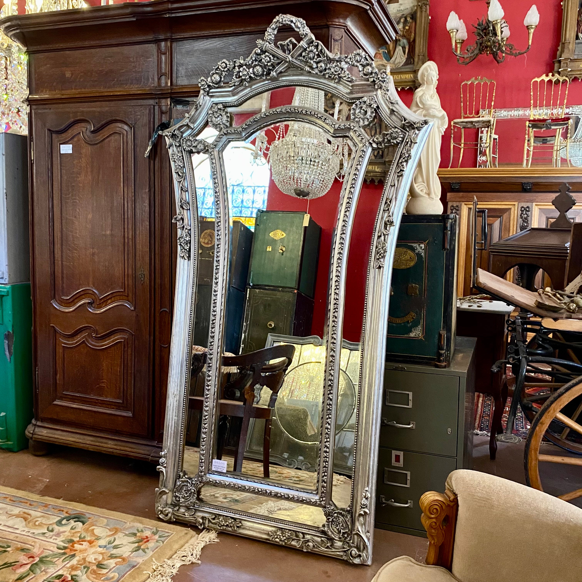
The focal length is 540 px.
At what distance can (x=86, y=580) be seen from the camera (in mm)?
2023

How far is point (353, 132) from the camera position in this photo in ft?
7.41

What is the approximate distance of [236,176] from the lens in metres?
2.47

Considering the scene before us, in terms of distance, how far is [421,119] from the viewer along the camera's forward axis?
219 centimetres

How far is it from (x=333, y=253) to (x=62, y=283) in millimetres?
1623

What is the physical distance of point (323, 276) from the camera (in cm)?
233

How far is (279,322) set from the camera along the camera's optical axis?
2.41 meters

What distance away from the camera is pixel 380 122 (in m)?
2.25

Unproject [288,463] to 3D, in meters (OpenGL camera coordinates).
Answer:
(-0.01, -0.74, -2.34)

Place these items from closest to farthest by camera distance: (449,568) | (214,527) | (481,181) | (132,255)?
(449,568) → (214,527) → (132,255) → (481,181)

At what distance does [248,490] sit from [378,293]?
102cm

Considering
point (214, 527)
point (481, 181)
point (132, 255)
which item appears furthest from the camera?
point (481, 181)

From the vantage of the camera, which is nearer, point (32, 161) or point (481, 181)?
point (32, 161)

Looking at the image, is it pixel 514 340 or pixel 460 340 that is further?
pixel 460 340

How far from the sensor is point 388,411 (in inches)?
96.0

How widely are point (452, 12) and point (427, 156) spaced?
4.82m

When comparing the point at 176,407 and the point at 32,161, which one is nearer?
the point at 176,407

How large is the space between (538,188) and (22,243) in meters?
5.46

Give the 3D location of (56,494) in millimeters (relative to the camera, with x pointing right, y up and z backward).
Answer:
(-1161, -1007, -2682)

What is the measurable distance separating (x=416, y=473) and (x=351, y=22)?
206 cm

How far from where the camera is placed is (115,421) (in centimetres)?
295

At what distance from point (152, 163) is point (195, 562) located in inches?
73.6

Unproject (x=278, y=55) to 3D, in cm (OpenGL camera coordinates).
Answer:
(-5, 100, -230)
